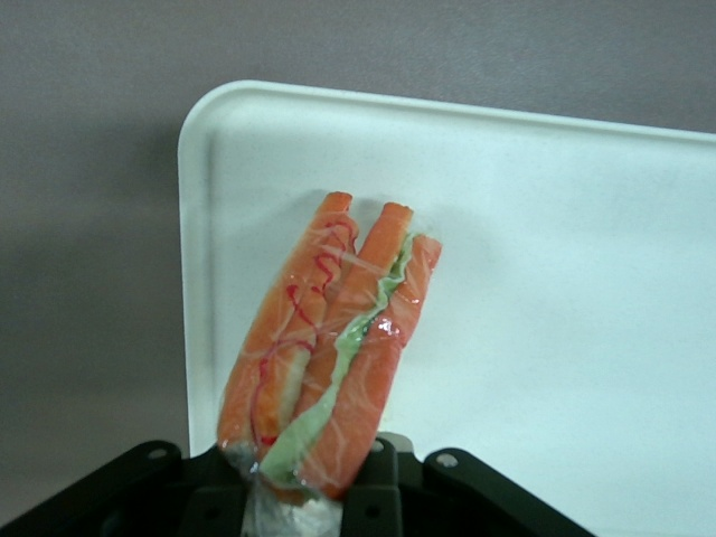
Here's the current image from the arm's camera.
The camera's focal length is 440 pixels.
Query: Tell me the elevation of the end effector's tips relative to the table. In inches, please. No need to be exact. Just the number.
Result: 3
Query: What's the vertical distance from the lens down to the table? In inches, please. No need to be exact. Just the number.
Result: 8
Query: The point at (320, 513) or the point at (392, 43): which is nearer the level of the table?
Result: point at (392, 43)
